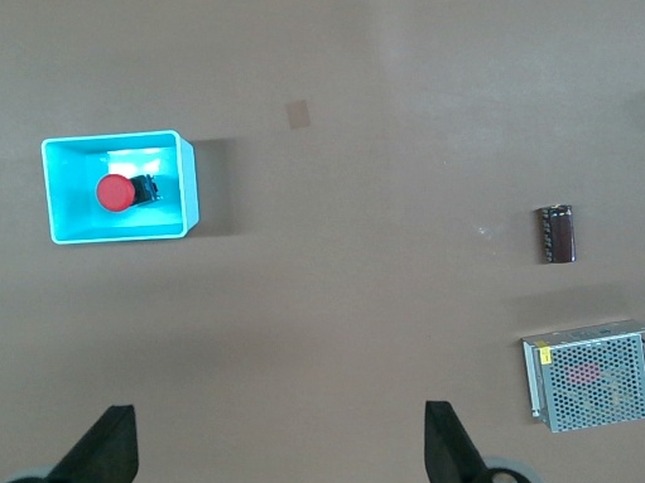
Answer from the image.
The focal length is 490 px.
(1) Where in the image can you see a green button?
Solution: not in this picture
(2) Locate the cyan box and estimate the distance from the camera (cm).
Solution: <191, 180>, 53.6 cm
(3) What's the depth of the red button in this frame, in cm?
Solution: about 48.4 cm
